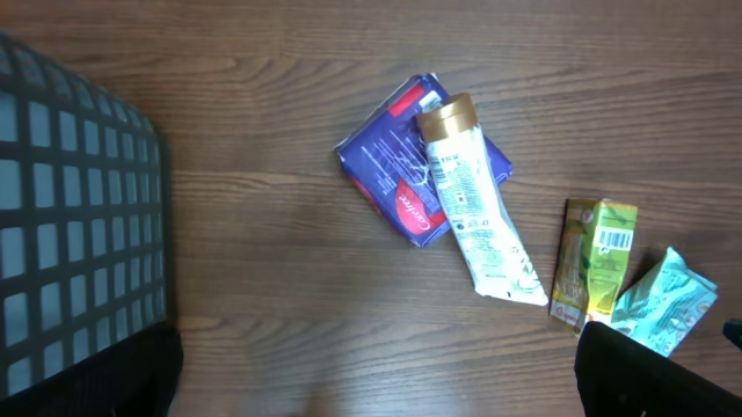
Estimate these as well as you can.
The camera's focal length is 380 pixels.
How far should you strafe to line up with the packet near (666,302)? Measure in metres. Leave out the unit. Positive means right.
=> 0.302
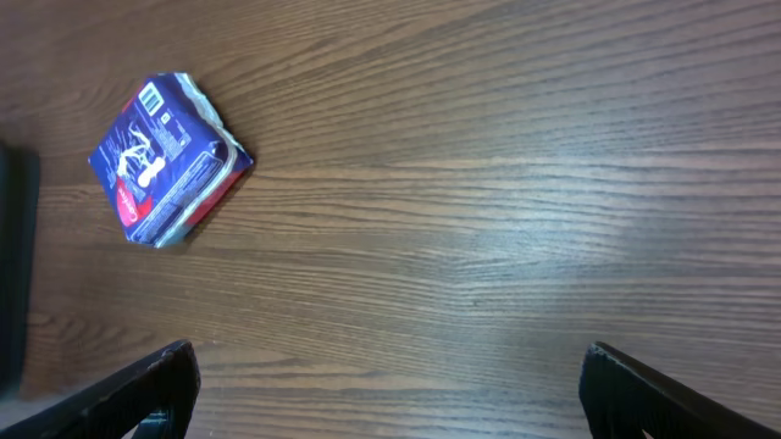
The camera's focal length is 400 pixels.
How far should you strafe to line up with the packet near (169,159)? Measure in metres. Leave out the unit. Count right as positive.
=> -0.192
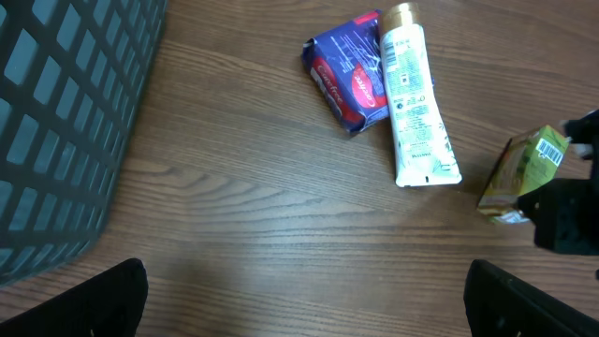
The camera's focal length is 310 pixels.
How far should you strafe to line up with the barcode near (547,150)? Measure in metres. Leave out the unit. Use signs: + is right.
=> 0.288
